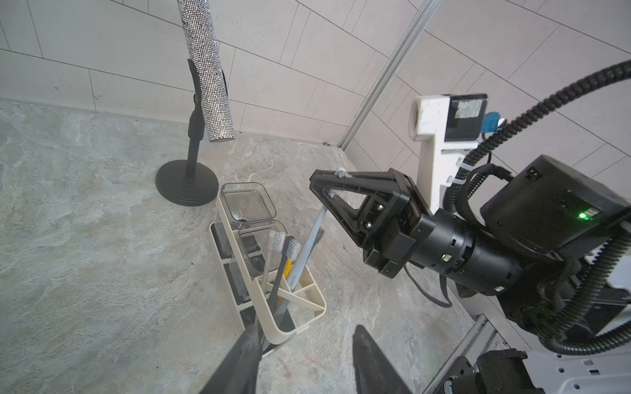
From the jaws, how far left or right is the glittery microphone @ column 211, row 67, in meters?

0.127 meters left

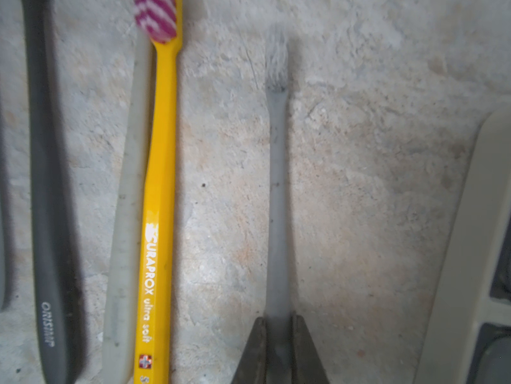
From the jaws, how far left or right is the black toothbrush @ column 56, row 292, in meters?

0.098 meters left

